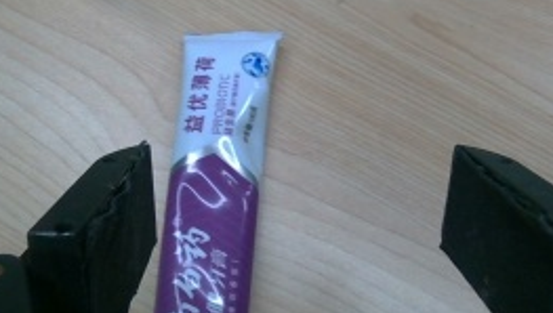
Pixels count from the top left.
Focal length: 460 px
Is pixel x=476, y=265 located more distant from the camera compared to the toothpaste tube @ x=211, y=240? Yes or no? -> no
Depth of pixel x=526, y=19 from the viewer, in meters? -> 0.227 meters
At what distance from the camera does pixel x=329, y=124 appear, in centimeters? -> 20.4 centimeters
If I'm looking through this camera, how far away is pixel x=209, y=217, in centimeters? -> 16.8 centimeters
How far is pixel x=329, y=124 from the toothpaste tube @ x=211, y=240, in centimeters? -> 7.5 centimeters
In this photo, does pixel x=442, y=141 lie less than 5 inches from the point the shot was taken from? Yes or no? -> no
